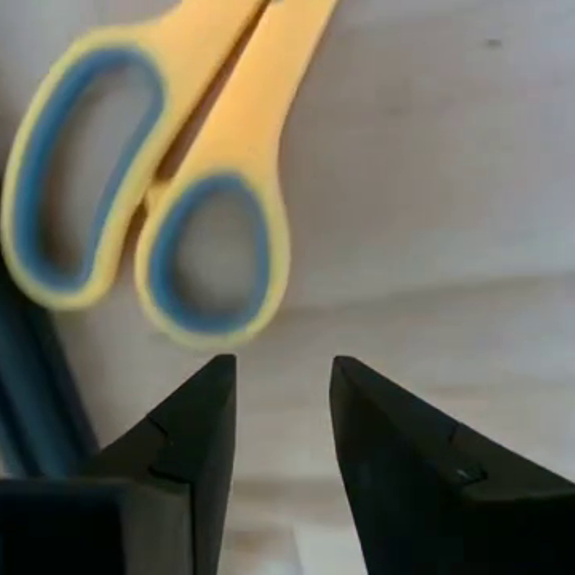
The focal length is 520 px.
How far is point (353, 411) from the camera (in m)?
0.09
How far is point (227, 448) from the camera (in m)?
0.09
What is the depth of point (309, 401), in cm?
14.8
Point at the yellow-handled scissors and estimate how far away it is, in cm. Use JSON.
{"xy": [181, 45], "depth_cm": 10.8}
